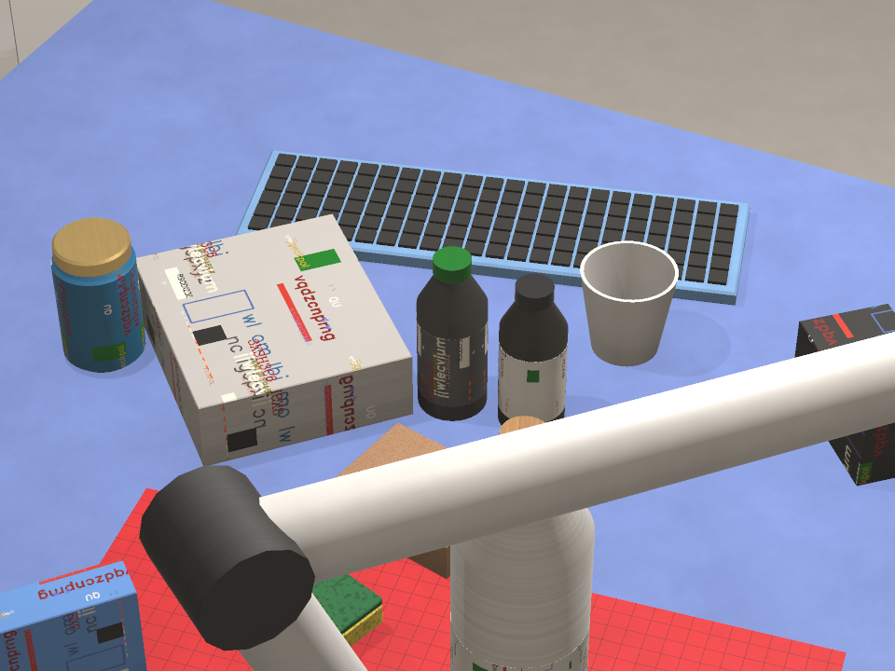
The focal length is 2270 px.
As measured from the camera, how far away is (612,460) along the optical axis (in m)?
1.07

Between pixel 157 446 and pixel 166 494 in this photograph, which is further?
pixel 157 446

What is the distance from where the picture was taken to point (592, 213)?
78.01 inches

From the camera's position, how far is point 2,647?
150.6 cm

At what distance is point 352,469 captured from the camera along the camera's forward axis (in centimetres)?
170.7

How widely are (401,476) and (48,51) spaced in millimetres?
1272

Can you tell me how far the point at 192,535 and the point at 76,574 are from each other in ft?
1.84

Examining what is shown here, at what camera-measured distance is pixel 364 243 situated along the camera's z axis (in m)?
1.95

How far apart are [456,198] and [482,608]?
69.1cm

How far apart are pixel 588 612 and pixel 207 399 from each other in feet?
1.43

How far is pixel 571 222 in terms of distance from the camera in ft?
6.46

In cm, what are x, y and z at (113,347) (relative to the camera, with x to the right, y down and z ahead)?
(-26.8, 0.9, 182.3)

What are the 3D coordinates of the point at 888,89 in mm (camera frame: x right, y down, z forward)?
(719, -401, 3695)

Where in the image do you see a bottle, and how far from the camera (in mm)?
[452,339], 1745 mm

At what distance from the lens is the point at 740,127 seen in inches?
142.26

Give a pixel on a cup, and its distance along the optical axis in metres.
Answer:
(627, 299), 1.876 metres

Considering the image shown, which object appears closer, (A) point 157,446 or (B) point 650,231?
(A) point 157,446

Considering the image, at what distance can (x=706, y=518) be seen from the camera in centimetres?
171.5

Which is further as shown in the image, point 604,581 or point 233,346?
point 233,346
